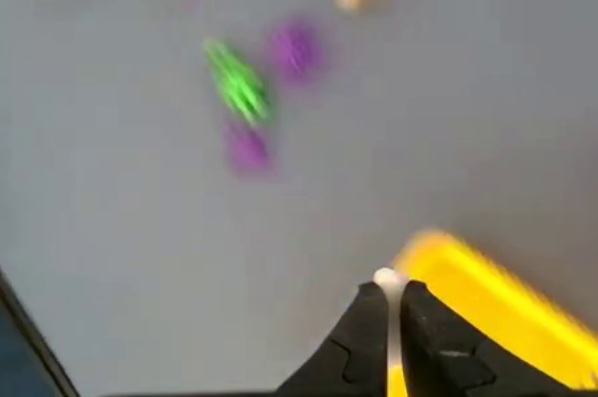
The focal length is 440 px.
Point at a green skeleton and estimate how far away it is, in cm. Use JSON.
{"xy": [240, 86], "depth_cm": 19.9}
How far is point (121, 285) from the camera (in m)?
0.272
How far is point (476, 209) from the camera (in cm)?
19.4
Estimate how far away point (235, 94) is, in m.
0.201
